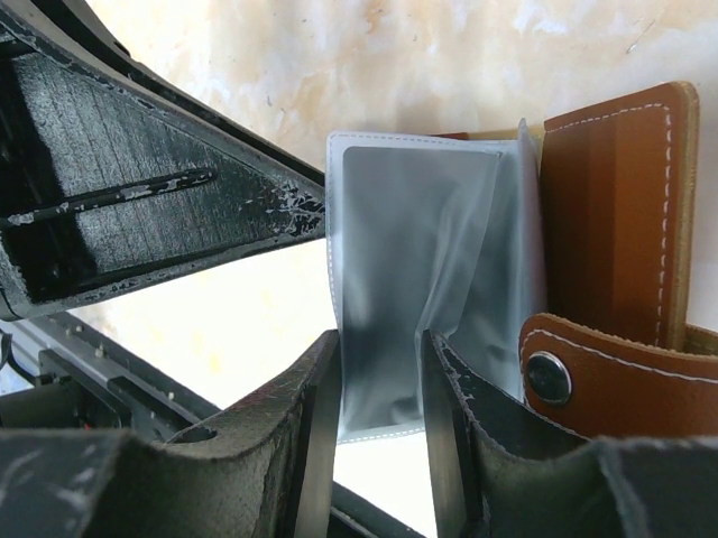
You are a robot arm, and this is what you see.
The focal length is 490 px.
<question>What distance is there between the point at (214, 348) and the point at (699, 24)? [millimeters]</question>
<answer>275</answer>
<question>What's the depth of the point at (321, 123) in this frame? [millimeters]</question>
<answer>213</answer>
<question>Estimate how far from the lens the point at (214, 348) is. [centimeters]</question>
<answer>30.0</answer>
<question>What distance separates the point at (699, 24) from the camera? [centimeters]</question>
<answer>11.5</answer>
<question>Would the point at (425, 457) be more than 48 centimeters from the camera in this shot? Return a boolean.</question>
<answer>False</answer>
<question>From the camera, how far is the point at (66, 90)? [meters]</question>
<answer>0.122</answer>
